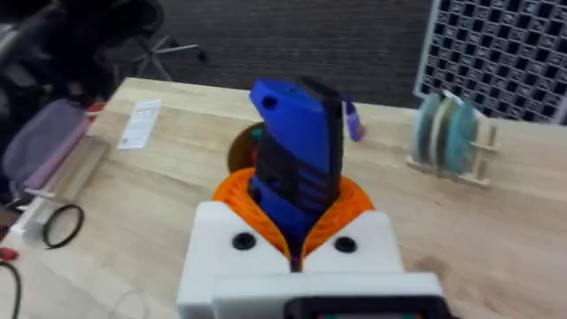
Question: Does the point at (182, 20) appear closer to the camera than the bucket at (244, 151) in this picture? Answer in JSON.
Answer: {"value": false}

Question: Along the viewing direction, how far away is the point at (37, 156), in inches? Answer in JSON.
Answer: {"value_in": 30.3}

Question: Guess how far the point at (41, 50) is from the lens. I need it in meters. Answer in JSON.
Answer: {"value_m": 2.071}

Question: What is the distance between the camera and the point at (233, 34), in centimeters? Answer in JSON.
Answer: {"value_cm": 255.4}

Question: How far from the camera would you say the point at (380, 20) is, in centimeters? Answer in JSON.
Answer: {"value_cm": 213.6}

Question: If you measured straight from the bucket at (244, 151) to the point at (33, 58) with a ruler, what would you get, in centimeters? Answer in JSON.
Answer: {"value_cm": 218.2}

